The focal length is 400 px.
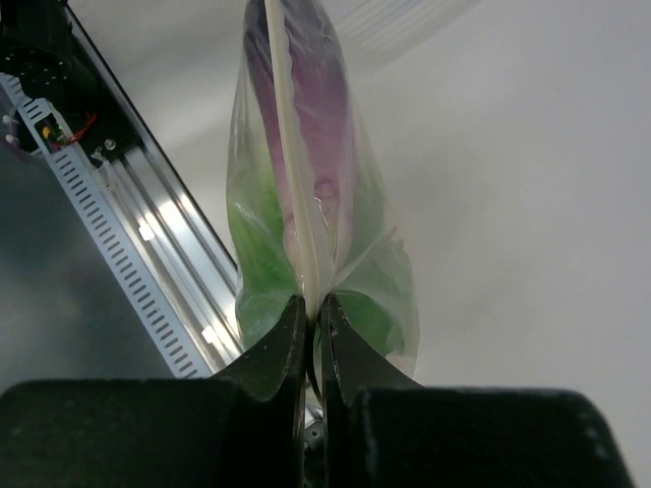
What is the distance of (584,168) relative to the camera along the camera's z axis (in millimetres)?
485

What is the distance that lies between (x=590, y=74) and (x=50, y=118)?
0.707 metres

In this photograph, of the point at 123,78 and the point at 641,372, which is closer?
the point at 641,372

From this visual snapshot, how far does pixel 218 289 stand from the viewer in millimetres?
481

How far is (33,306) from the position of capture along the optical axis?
1.602 feet

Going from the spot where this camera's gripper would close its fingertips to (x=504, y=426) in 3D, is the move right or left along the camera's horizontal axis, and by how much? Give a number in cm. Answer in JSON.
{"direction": "right", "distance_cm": 1.8}

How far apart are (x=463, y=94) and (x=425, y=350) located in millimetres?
324

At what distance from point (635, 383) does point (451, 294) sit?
0.226 meters

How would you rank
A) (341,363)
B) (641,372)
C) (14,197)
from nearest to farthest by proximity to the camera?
(341,363), (641,372), (14,197)

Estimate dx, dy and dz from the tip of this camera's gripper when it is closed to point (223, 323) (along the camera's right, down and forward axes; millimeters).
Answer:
(-118, 71, 325)

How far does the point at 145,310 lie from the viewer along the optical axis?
18.93 inches

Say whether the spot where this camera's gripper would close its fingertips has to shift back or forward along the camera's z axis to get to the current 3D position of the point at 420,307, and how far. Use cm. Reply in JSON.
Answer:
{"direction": "forward", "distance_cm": 32.0}

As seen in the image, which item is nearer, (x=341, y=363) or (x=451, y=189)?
(x=341, y=363)

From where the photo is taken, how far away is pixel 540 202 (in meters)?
0.481

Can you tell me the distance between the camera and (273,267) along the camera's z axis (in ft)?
0.498

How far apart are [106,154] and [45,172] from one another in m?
0.089

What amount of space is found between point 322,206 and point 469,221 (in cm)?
38.7

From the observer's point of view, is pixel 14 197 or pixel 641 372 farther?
pixel 14 197

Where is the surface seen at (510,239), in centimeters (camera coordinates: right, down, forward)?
(22.1, -1.0, 47.5)

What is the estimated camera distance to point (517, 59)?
51.1 cm

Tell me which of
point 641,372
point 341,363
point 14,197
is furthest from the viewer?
point 14,197

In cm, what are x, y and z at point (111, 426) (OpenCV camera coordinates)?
(-1.7, 1.4, 3.1)

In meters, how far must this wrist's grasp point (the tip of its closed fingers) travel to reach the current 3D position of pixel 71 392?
0.118

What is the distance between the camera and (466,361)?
45.7cm

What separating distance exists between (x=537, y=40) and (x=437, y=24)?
0.131m

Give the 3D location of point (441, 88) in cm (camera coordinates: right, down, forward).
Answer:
(14.9, -20.3, 50.8)

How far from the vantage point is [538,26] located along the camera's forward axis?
0.517 metres
